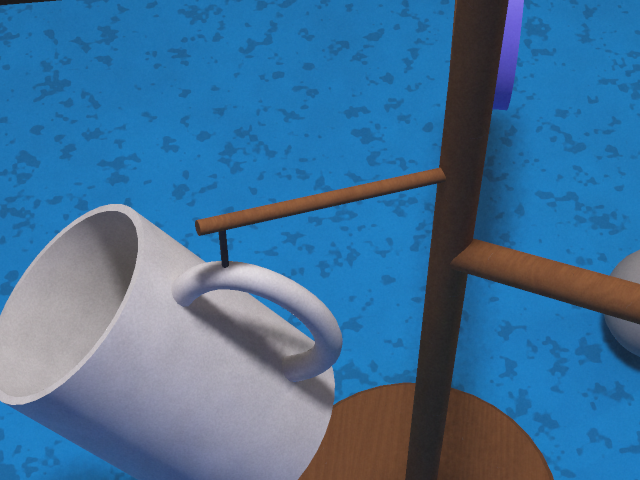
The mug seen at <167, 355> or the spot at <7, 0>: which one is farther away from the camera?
The spot at <7, 0>
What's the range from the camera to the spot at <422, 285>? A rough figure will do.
~755 millimeters
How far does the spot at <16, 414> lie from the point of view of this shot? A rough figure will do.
~703 millimeters
